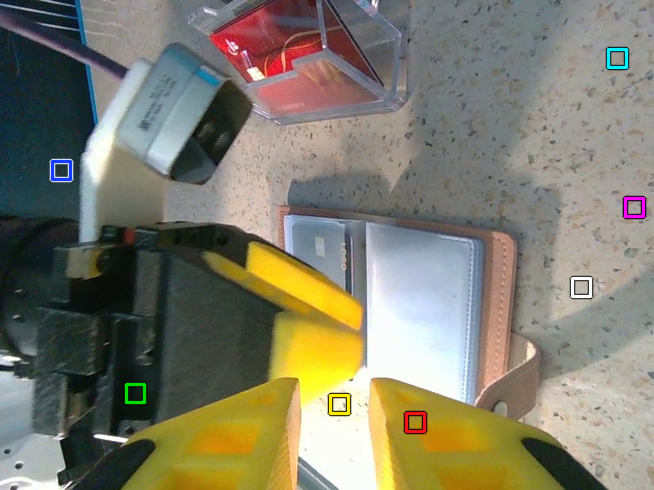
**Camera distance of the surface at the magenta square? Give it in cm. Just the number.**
12.3

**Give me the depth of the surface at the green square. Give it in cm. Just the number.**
12.9

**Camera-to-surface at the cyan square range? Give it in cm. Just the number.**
12.0

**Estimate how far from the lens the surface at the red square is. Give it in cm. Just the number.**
6.9

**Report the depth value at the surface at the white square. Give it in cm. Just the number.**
13.8

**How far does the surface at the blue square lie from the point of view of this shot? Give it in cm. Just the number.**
68.5

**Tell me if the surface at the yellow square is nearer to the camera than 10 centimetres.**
No.

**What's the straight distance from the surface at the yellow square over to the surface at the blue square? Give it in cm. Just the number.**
67.7

